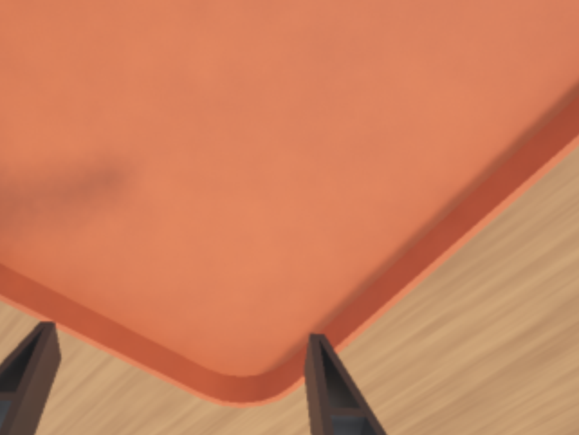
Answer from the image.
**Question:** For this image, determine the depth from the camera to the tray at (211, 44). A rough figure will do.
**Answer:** Judging by eye, the tray at (211, 44) is 9 inches from the camera.

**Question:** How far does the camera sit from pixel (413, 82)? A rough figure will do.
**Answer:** Along the camera's viewing axis, pixel (413, 82) is 10 inches out.

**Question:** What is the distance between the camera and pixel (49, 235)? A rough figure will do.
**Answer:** The picture puts pixel (49, 235) at a depth of 11 inches.

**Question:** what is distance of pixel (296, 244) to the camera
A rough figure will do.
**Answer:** The estimated depth of pixel (296, 244) from the camera is 11 inches.

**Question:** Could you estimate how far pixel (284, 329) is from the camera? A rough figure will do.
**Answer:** The camera is separated from pixel (284, 329) by 12 inches.

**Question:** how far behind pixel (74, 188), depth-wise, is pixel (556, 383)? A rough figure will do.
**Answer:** The offset in depth of pixel (556, 383) relative to pixel (74, 188) is 4 inches.

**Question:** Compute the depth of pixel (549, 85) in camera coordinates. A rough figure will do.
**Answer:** In this image, the depth of pixel (549, 85) is roughly 10 inches.

